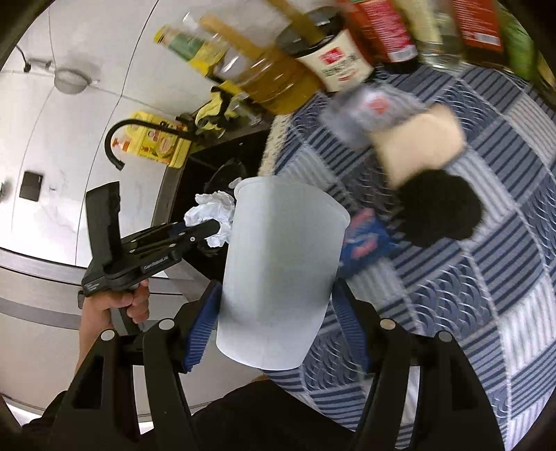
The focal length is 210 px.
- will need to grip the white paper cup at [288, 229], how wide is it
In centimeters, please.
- 5.6 centimeters
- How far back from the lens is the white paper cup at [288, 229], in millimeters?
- 96 millimeters
